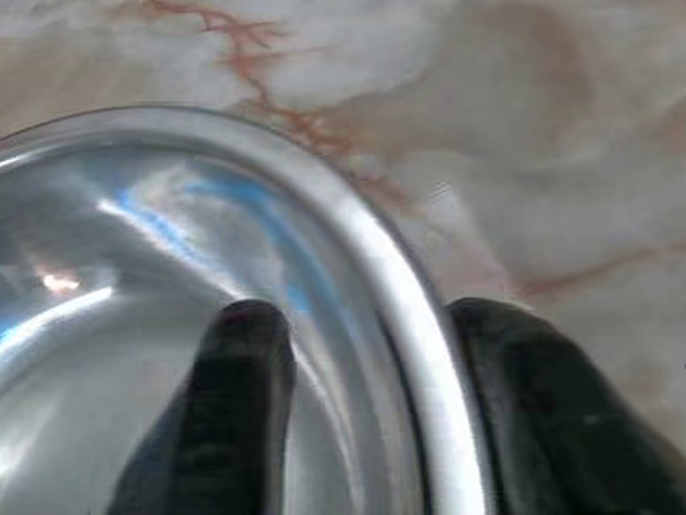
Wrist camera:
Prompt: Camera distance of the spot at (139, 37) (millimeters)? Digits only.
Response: 240

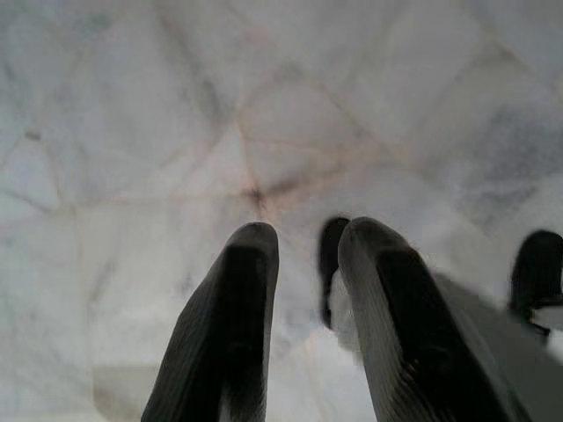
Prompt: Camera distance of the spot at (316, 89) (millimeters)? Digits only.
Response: 650

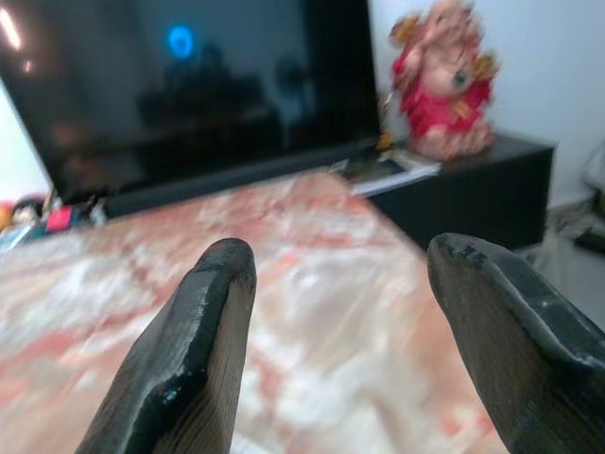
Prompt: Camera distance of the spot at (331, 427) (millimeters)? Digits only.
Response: 249

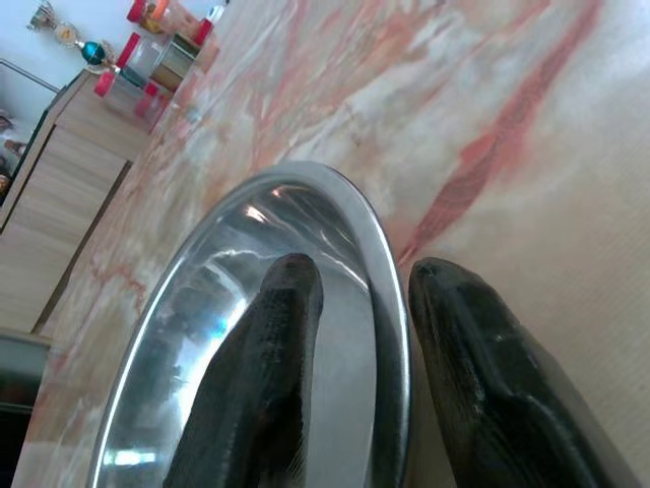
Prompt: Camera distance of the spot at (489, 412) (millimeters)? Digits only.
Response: 61

